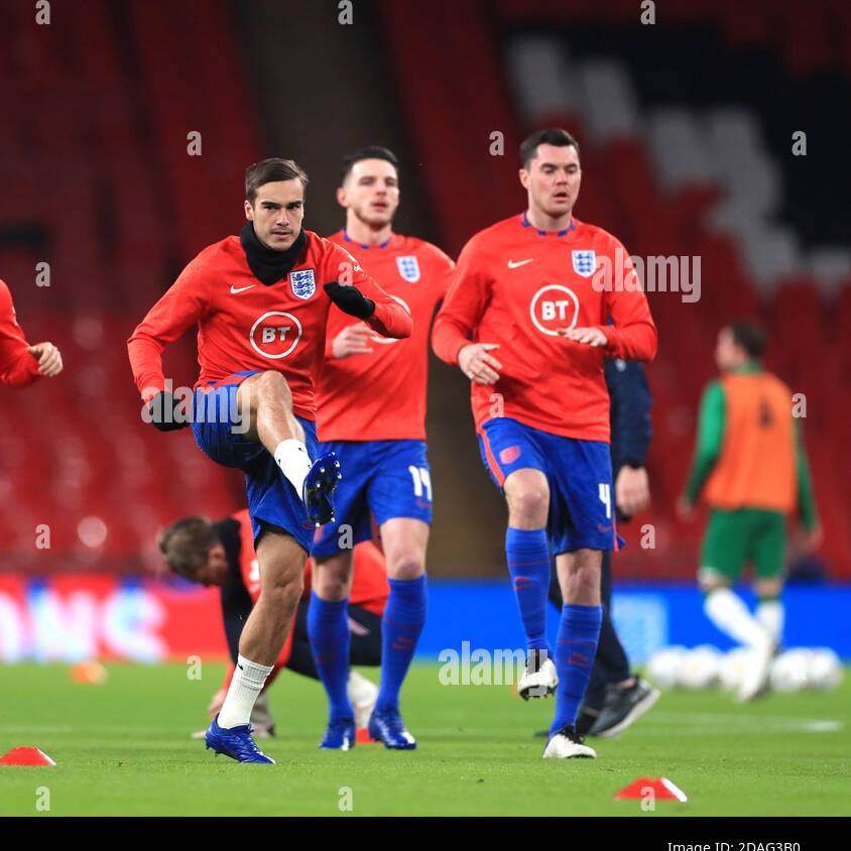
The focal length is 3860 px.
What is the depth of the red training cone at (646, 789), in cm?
1228.1
